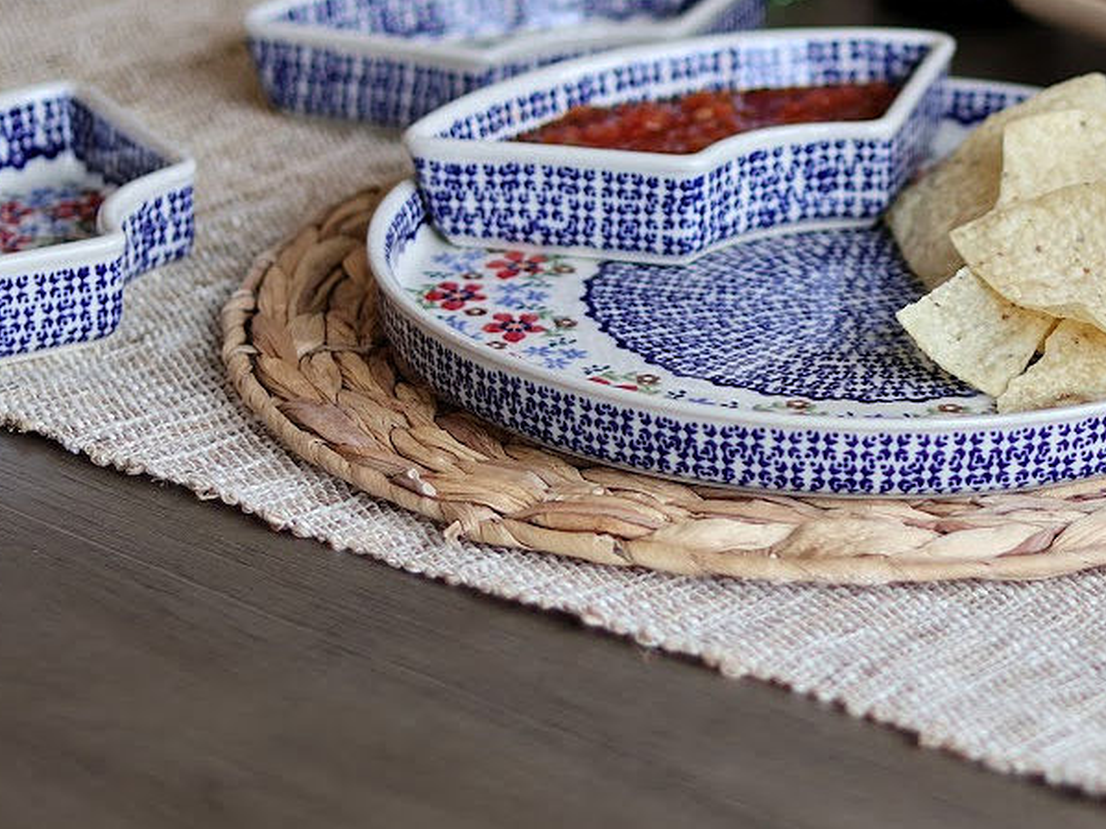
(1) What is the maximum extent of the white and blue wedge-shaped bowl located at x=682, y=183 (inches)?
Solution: Maybe 6.5 inches.
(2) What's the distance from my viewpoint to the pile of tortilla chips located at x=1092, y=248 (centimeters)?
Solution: Close to 94.5 centimeters.
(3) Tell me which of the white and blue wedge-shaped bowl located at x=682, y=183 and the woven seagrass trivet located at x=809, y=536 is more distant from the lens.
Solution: That's the white and blue wedge-shaped bowl.
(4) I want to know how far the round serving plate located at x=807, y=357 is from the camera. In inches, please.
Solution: Maybe 38.5 inches.
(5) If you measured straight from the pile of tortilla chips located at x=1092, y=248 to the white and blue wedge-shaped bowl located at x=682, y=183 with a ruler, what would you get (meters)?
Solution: Roughly 0.149 meters in a straight line.
